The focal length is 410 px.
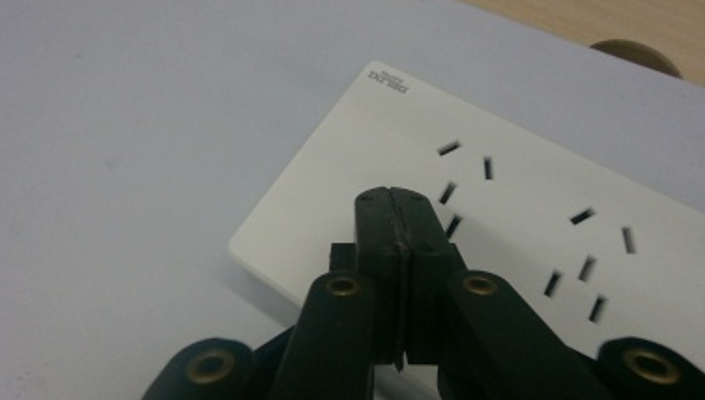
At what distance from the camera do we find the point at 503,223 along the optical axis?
119mm

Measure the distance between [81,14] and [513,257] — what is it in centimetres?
22.7

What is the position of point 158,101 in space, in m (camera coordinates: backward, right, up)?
(-0.175, -0.084, 0.043)

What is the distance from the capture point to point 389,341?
0.08 m

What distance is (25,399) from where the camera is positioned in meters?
0.13

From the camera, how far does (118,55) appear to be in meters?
0.19

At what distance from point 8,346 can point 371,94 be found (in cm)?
15.1

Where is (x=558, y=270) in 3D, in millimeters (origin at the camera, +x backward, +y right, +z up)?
(-113, 57, -20)

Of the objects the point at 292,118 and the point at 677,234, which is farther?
the point at 292,118

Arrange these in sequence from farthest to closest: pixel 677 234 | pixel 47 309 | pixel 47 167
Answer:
pixel 47 167
pixel 47 309
pixel 677 234

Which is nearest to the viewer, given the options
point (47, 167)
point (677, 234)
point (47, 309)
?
point (677, 234)

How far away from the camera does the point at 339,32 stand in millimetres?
185

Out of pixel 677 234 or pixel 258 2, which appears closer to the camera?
pixel 677 234

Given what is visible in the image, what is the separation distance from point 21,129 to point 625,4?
298 millimetres

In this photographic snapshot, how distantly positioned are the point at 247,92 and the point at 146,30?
2.60 inches

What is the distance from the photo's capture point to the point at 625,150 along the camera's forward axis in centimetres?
15.4

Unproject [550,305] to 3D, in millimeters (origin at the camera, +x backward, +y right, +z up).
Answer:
(-110, 54, -29)

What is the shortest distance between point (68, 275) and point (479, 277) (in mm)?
146

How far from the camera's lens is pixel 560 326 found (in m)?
0.11

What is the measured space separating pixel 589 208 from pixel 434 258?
7.3cm

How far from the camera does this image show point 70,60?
7.39 inches

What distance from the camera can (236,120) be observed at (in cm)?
16.9

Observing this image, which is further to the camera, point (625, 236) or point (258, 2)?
point (258, 2)
